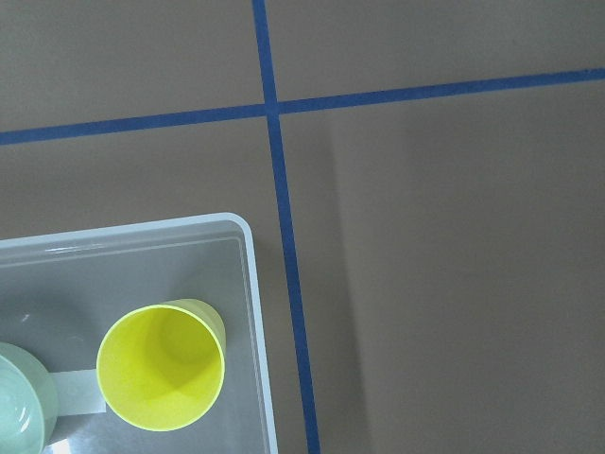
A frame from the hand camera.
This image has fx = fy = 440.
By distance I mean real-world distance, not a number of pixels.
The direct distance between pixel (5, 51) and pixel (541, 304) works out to 472 mm.
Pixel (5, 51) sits 336 mm from the camera.
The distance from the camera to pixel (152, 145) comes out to 344 mm.
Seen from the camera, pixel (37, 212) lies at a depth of 340 mm.
